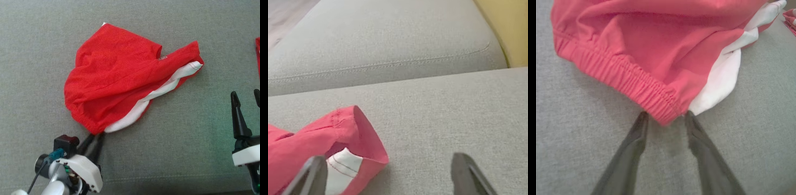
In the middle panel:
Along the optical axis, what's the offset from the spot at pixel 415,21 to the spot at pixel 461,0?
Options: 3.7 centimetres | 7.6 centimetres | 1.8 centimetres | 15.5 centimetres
15.5 centimetres
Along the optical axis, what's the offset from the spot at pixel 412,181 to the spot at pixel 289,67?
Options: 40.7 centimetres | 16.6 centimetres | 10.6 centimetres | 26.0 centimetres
40.7 centimetres
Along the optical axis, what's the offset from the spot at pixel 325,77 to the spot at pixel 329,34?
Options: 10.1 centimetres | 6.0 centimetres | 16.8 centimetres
10.1 centimetres
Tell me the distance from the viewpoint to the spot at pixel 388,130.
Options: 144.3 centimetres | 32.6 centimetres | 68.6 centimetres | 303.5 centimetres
32.6 centimetres
